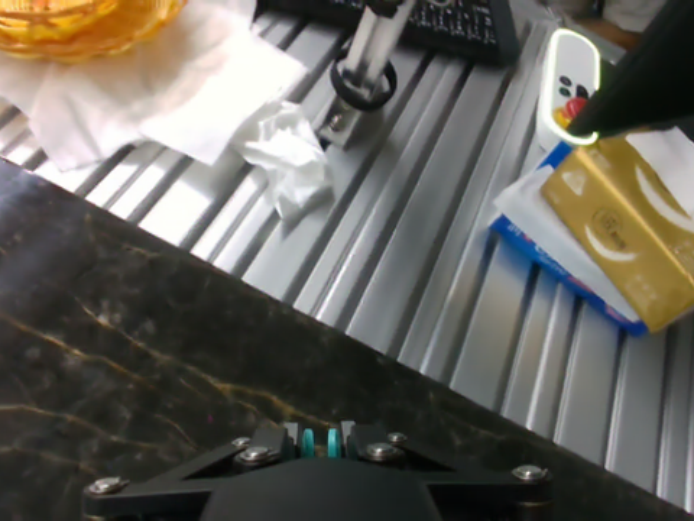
closer to camera: point 502,52 or the yellow tissue box located at 636,217?
The yellow tissue box located at 636,217
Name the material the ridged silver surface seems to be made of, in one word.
Metal
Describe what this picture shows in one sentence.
A black gripper reaches over a dark veined surface beside a ridged silver one holding an orange basket on white paper, a crumpled white tissue, a gold package on a blue and white one, a white device with a red control, and part of a black keyboard-like object.
For point 188,430 and point 502,170, which is farther from the camera?
Point 502,170
So how far is point 44,255 from the yellow tissue box located at 636,217?
About 39.1cm
